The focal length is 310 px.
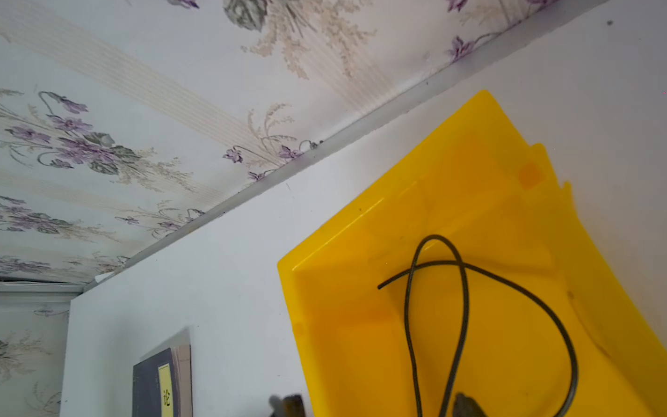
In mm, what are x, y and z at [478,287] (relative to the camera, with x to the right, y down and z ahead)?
(81, 41, 164)

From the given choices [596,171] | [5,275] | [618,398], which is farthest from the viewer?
[5,275]

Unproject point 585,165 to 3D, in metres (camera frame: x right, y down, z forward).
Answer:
(0.126, -0.020, 0.144)

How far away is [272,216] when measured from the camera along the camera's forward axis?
0.992 feet

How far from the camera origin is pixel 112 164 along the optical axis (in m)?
0.336

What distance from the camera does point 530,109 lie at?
0.549 feet

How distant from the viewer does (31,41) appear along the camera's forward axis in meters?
0.221

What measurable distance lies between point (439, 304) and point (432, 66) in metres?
0.159

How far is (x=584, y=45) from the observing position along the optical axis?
15.6 centimetres

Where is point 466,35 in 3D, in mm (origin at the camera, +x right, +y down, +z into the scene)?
(90, -107, 210)

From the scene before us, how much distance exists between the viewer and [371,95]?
0.255m

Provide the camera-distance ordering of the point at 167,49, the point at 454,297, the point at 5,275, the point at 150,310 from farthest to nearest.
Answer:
1. the point at 5,275
2. the point at 150,310
3. the point at 167,49
4. the point at 454,297

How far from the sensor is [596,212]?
13.7cm

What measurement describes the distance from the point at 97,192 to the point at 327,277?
337 mm

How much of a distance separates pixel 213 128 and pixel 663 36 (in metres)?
0.298

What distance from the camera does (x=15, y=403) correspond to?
0.613m

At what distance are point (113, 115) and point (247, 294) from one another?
0.172m

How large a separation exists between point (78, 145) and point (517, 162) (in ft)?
1.160

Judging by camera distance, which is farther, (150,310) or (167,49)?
(150,310)

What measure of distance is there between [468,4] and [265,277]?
0.248 metres

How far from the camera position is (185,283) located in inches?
15.23

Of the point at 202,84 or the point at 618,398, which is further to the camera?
the point at 202,84
